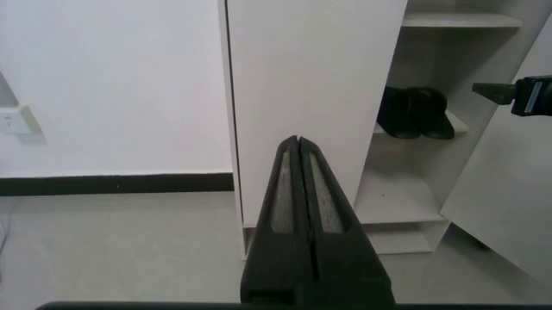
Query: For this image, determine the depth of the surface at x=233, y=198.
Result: Roughly 70.7 cm.
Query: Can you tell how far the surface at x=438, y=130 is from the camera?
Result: Roughly 45.8 cm.
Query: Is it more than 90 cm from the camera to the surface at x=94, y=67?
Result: No.
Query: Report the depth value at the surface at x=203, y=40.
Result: Roughly 53.4 cm.
